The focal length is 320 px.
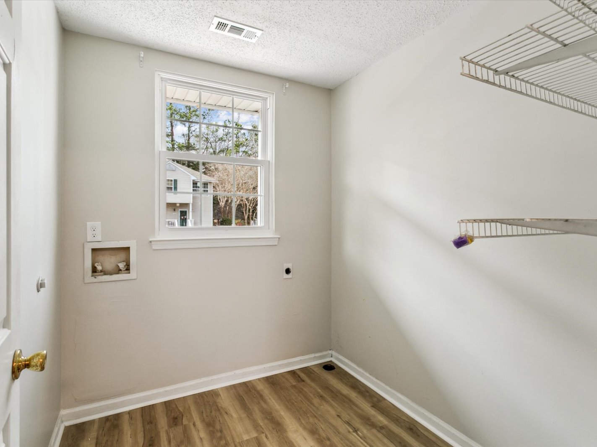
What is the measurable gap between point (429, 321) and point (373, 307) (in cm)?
52

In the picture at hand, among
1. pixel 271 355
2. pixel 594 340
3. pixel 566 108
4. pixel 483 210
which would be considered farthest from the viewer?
pixel 271 355

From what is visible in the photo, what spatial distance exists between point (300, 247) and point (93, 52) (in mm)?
2032

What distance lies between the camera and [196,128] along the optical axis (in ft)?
8.22

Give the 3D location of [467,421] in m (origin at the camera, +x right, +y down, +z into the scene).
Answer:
(0.94, 1.10, 1.81)

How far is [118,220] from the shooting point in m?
2.17

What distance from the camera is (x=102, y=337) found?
2.13 meters

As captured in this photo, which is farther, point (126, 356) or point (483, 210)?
point (126, 356)

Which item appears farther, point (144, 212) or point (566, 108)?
point (144, 212)

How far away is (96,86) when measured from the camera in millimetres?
2111

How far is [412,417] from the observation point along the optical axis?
2111mm

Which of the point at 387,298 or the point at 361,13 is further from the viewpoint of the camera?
the point at 387,298

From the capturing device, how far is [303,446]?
185 cm

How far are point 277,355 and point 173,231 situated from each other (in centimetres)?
134

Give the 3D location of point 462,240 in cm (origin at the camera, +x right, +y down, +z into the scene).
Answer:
(54, 6, 109)

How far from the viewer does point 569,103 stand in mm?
1309

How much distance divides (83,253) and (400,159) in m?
2.19

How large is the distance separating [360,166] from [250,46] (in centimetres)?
120

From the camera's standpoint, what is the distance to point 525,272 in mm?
1580

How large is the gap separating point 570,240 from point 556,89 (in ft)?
2.17

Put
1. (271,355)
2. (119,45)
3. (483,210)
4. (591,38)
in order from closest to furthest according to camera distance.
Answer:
(591,38) < (483,210) < (119,45) < (271,355)

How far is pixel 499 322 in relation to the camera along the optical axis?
1.68 meters

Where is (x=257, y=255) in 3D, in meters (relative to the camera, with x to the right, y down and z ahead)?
(-0.33, 0.26, 2.65)
